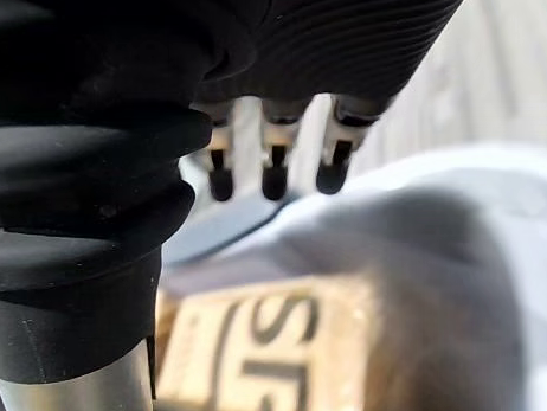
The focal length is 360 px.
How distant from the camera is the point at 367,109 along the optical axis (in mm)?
126

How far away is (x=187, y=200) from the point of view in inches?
2.84

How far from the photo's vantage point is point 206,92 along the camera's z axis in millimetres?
104

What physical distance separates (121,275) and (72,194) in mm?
20

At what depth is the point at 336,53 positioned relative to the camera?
91 mm

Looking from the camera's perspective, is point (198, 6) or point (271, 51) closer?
point (198, 6)

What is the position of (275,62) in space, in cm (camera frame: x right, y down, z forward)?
(0.0, -3.5, 9.2)

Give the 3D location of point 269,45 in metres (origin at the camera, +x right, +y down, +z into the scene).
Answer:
(-0.001, -0.036, 0.085)

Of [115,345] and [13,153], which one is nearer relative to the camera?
[13,153]

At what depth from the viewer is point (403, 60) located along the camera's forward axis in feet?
0.329

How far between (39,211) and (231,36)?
43mm

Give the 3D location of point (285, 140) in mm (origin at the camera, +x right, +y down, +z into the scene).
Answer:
(5, -28, 161)

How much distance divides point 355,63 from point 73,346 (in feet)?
0.300

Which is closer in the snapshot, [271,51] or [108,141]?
[108,141]

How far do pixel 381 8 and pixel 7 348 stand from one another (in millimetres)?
99

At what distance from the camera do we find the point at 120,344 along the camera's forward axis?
7.1cm

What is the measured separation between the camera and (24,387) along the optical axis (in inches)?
2.44

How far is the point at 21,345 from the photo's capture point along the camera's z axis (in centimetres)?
5.8

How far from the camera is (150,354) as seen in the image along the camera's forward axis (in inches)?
3.46

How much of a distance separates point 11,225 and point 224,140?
0.104 m
